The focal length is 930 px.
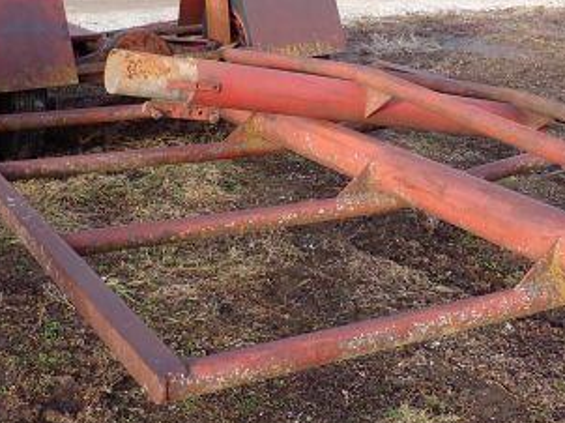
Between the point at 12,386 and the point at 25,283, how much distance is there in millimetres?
751

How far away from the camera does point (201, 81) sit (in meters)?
2.83

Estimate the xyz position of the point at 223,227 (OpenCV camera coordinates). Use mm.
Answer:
(-171, 44, 2826)

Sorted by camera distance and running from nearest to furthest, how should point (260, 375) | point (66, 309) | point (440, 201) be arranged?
1. point (260, 375)
2. point (440, 201)
3. point (66, 309)

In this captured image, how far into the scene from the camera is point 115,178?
483 cm

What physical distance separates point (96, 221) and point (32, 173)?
2.98 ft

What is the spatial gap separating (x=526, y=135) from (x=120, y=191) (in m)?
2.32

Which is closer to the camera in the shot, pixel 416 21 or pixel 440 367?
pixel 440 367

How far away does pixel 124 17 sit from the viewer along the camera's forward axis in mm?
10361

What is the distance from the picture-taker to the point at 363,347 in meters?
2.07

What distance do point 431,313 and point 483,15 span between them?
30.4 ft

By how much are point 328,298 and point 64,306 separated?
921mm

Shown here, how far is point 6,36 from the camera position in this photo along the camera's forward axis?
4485 millimetres

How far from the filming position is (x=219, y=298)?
3432 mm

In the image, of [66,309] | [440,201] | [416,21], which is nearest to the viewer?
[440,201]

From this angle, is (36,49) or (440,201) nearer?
(440,201)

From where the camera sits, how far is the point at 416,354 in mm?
3017

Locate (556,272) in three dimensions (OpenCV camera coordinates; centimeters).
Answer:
(68, 15, 226)

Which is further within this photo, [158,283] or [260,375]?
[158,283]

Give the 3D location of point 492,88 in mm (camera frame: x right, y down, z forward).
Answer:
(865, -501, 3747)

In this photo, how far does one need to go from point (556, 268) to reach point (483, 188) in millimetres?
389

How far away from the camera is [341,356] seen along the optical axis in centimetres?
205

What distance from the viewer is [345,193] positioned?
2894 mm
